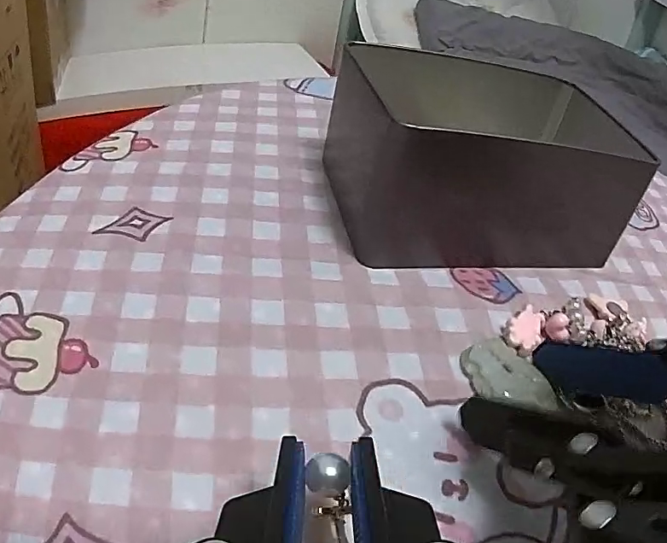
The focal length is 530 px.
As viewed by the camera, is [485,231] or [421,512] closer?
[421,512]

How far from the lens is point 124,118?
1.036m

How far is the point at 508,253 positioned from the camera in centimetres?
23.4

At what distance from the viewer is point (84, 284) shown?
18.8cm

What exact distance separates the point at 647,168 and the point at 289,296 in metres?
0.174

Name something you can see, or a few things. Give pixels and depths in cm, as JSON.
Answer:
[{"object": "open metal box", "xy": [483, 185], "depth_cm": 20.3}, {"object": "pearl earring", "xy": [328, 476], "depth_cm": 12.0}, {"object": "counter", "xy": [171, 326], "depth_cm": 18.1}]

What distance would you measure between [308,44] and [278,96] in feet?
3.902

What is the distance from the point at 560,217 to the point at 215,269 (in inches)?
6.00

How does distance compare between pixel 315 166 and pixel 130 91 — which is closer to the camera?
pixel 315 166

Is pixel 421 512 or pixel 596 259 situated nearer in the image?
pixel 421 512

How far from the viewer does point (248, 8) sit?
1.274 metres

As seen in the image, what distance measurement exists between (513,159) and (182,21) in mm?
1293

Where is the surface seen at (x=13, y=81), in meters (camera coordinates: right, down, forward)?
(-0.497, -0.310, 0.682)

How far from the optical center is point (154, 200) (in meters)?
0.234

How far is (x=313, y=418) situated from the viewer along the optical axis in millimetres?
163

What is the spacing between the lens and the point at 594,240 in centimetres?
24.0

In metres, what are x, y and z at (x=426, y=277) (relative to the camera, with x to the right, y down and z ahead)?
(0.039, 0.002, 0.224)

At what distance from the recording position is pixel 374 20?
1.247m
